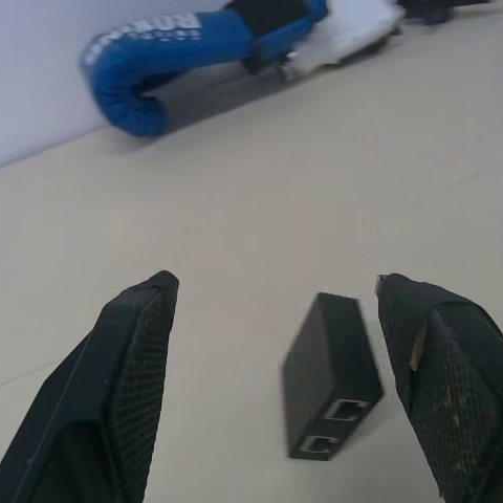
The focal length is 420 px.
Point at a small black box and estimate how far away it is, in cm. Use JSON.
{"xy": [329, 371], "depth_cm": 14.3}
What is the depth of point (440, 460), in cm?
7.0
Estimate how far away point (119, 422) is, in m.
0.062
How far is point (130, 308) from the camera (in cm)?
7.6
